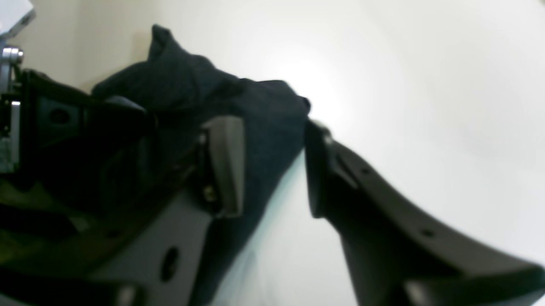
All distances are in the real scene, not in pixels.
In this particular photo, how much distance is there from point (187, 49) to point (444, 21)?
0.313 meters

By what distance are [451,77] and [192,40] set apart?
29.3cm

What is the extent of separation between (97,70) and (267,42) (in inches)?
7.40

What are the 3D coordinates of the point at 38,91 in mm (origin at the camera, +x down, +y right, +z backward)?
(-38, -145, -142)

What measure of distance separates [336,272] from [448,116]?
19.2 centimetres

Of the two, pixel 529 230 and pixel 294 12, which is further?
pixel 294 12

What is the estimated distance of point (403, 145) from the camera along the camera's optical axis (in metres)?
0.224

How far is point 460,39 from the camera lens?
27.5 cm

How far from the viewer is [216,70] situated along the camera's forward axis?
215 millimetres

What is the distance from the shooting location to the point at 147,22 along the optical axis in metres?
0.277

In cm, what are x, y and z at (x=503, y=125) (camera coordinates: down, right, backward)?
(-2.8, 23.4, -23.4)

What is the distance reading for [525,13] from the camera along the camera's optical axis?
29.4cm

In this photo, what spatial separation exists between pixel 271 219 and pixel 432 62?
25.0 centimetres

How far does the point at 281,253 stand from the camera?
0.188m

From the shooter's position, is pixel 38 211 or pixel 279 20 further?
pixel 279 20

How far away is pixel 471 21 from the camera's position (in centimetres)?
28.7

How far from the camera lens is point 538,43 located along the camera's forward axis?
0.275 meters

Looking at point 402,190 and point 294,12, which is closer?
point 402,190

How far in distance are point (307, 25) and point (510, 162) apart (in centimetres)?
25.4

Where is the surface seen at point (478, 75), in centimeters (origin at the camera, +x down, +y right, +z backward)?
(-8.6, 22.8, -25.6)

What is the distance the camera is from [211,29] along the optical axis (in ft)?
0.900
